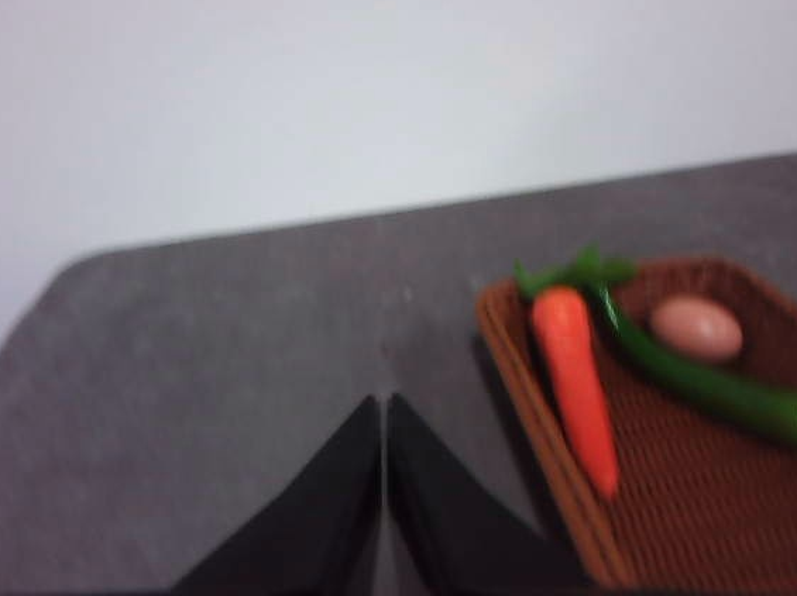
Is the pinkish egg-like ball farther from the camera than the brown wicker basket, or is it the other way around?
Options: the brown wicker basket | the pinkish egg-like ball
the pinkish egg-like ball
Measure the width of the red-orange carrot from the image.
Options: 0.05 m | 0.03 m
0.03 m
